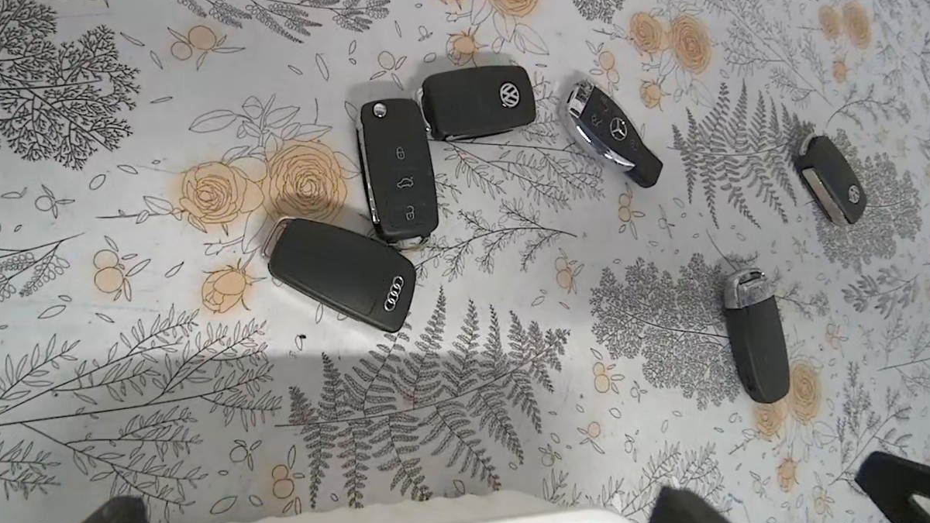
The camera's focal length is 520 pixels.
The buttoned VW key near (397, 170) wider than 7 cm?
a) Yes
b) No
b
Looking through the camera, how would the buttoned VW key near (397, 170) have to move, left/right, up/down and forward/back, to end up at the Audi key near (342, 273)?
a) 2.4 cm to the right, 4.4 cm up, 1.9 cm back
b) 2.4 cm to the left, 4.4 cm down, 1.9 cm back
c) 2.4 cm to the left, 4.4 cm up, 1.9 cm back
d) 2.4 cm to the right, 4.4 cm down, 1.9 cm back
b
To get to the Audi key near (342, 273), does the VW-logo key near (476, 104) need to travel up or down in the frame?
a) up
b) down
b
